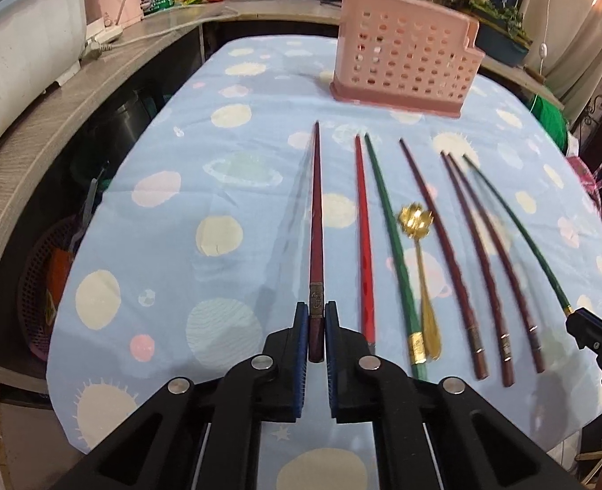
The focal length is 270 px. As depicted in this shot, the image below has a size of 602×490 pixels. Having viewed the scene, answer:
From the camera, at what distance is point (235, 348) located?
153 millimetres

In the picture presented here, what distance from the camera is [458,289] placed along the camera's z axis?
17.6cm

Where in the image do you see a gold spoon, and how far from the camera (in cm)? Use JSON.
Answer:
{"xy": [422, 270], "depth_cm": 18.6}

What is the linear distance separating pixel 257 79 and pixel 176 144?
16.2 centimetres

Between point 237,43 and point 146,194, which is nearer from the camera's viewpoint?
point 146,194

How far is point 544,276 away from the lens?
18.4 cm

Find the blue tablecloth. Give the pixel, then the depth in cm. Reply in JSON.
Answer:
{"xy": [191, 199], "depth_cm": 20.9}

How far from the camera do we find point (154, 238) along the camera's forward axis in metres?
0.189

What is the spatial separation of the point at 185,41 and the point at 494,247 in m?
0.710

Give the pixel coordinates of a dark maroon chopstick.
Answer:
(315, 235)

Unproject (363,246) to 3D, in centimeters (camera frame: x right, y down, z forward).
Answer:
(4.5, 0.1, 19.3)

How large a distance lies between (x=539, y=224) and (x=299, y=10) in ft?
2.219

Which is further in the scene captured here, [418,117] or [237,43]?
[237,43]

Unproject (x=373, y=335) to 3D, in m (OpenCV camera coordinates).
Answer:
(0.045, 0.057, 0.159)

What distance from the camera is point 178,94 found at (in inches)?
11.96

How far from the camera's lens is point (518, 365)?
144 mm

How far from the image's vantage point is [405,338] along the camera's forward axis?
0.160 meters

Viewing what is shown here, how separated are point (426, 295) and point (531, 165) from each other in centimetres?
29.3

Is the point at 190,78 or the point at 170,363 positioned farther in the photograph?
the point at 190,78

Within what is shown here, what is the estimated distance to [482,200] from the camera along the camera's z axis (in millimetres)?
226
